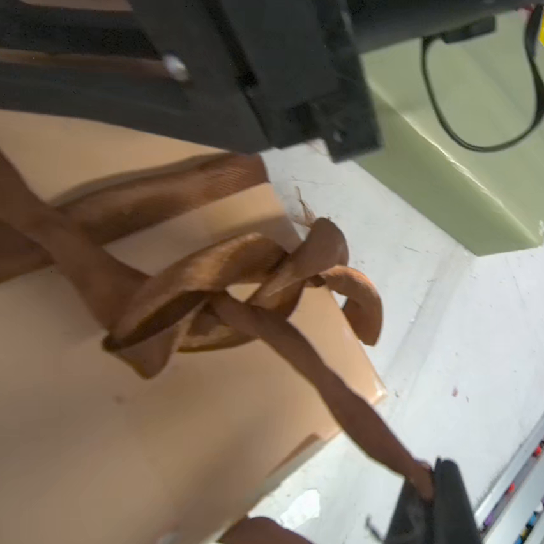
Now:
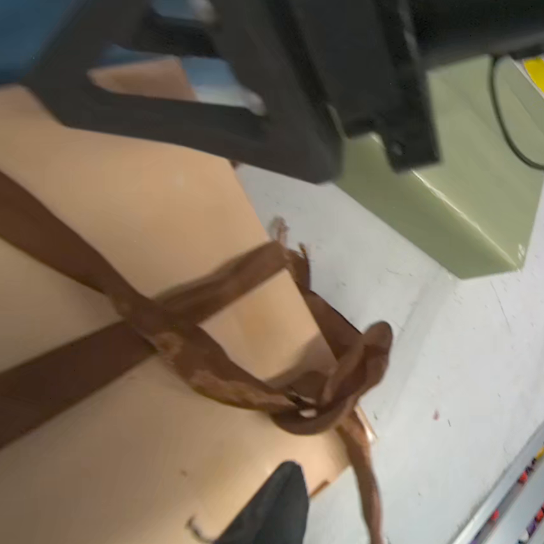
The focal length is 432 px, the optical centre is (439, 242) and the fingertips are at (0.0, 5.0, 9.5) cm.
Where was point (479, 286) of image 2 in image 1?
[495, 262]
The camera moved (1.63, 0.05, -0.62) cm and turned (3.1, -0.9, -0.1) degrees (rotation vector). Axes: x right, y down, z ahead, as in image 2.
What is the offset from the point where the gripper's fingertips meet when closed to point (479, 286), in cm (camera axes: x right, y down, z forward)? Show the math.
Same point in image 1: (495, 262)
Lens distortion: small
With the camera's turn undone = (495, 262) rotated by (-3.1, 0.9, 0.1) degrees = (502, 286)
Parallax in x = 502 - 479 = 23 px
Pixels from centre = 502 - 439 = 63 px
Depth = (focal length * move right - pixels from centre * move ahead) / parallax = (432 * 1.63 - 63 * (-0.62)) / 23 = (704.16 - (-39.06)) / 23 = 743.22 / 23 = 32.3 cm
Right of the camera ≈ 3.0 cm
Down from the camera ≈ 3.1 cm
From the fingertips = (right, down, depth) - fingertips = (3.0, 3.1, 32.3) - (0.0, 5.0, 9.5) = (3.0, -1.9, 22.8) cm
Between the fingers? no
